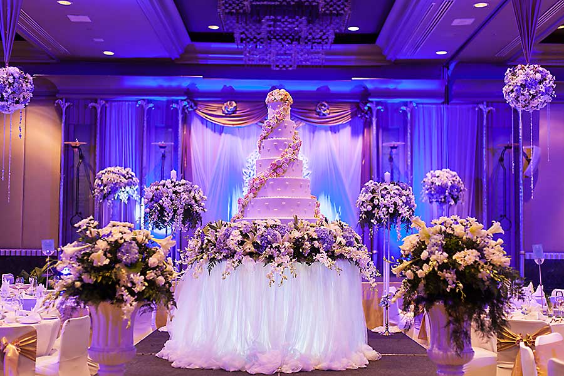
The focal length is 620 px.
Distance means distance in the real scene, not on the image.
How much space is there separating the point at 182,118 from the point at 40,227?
3.47m

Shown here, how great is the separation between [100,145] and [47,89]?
1544 mm

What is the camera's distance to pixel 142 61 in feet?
40.4

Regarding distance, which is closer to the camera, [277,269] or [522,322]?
[522,322]

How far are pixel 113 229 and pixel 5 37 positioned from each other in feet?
19.6

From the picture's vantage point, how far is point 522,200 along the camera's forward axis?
1188 centimetres

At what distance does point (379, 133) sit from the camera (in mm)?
12195

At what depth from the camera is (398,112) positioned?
40.3ft

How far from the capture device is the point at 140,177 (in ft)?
39.1

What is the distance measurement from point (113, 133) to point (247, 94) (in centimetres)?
270

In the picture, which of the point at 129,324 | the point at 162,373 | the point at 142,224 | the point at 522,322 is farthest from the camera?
the point at 142,224

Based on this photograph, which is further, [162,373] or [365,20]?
[365,20]

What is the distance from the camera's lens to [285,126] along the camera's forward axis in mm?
8109

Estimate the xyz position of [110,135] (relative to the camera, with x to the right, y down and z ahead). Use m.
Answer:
(-3.31, -1.02, 12.03)

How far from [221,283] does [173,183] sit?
3573 mm

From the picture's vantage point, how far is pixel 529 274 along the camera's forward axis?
11.8m

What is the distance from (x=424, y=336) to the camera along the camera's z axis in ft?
25.1

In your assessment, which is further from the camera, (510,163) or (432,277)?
(510,163)

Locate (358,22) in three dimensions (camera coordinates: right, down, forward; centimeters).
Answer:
(139, -302, 1139)

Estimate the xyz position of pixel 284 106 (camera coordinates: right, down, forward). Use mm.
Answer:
(28, -1054, 8094)

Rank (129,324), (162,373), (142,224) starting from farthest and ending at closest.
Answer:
1. (142,224)
2. (162,373)
3. (129,324)

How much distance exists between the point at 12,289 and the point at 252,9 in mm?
5769

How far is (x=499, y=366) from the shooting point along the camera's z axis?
5.09 metres
